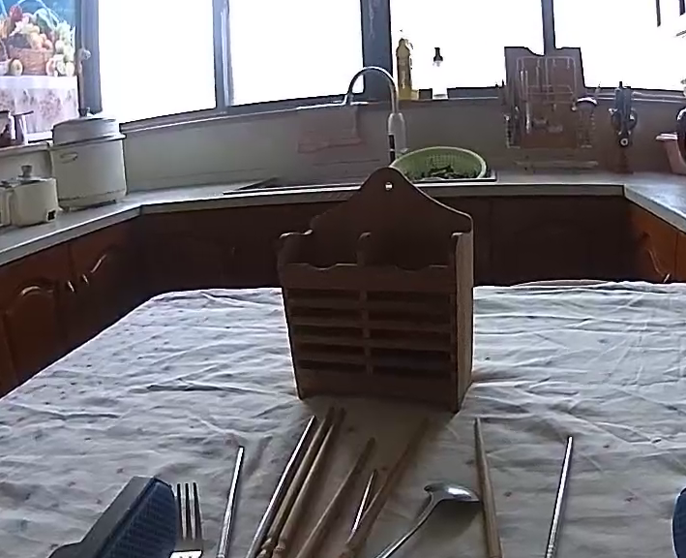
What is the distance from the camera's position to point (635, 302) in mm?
648

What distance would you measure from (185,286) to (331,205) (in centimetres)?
53.6

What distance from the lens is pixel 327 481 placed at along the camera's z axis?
0.374 metres

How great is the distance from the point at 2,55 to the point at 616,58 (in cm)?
237.8

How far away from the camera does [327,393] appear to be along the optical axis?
499mm

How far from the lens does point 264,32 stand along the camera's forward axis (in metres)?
2.339

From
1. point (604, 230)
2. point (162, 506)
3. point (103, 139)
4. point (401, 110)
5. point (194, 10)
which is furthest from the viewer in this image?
point (194, 10)

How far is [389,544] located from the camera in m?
0.306

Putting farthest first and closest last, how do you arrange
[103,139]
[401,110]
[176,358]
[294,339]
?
[401,110], [103,139], [176,358], [294,339]

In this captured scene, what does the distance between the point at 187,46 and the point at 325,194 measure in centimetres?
128.0

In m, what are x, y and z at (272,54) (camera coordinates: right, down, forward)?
(-0.311, -0.928, 2.354)

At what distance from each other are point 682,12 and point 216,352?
1.714m

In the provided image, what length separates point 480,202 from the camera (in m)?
1.541

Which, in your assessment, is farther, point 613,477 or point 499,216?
point 499,216

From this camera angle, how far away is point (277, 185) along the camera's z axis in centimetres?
211.5

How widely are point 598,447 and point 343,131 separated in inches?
74.18

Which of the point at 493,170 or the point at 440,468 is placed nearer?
the point at 440,468

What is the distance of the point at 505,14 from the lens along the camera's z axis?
208.6cm

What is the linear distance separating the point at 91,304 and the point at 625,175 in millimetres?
1607

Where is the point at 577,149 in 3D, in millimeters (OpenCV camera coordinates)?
(751, -429, 1804)

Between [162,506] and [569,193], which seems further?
[569,193]

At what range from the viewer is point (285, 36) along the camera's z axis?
2323 mm

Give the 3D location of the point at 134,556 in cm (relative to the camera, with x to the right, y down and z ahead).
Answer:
(-3.6, 4.5, 8.7)
